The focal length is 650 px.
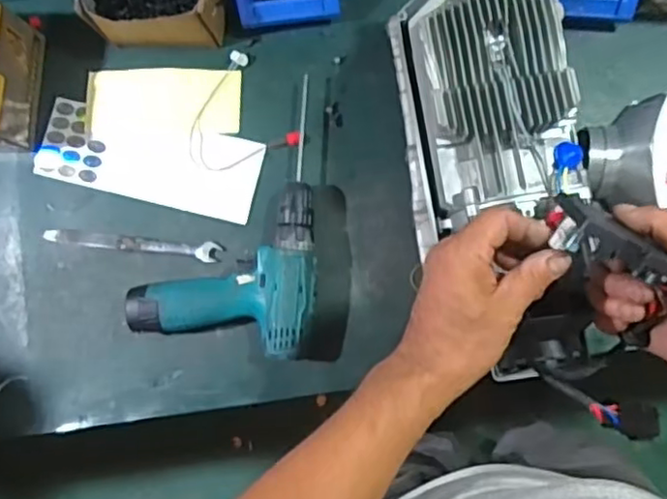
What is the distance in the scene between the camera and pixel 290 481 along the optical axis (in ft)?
1.271

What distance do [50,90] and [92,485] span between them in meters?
1.006

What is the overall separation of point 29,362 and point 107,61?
0.361 meters

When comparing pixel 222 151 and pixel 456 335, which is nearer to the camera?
pixel 456 335

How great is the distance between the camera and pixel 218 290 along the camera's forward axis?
26.80 inches

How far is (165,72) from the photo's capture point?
749 millimetres

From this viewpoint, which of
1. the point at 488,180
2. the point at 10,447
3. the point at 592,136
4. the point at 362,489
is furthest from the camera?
the point at 10,447

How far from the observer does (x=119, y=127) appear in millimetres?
750

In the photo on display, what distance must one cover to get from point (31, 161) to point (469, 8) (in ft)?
1.727

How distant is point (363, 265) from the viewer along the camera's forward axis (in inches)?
28.22

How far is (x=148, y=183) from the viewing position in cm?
74.0

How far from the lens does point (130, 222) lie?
0.739 meters

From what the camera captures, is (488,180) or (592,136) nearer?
(488,180)

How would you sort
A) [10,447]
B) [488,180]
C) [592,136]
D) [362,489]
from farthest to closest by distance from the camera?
[10,447] > [592,136] > [488,180] > [362,489]

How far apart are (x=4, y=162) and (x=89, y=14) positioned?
209mm

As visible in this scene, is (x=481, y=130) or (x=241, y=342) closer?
(x=481, y=130)

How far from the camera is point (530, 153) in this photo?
527 mm

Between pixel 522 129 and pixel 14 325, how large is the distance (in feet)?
1.941

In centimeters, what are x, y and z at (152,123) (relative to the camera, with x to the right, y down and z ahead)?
(-21.2, -14.9, 74.5)

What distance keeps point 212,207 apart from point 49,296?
21.5 centimetres

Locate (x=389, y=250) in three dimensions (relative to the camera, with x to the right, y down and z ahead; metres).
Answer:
(0.062, 0.000, 0.717)

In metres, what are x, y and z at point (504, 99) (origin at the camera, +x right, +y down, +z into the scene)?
(0.143, -0.126, 0.533)

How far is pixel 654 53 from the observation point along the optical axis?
2.337 ft
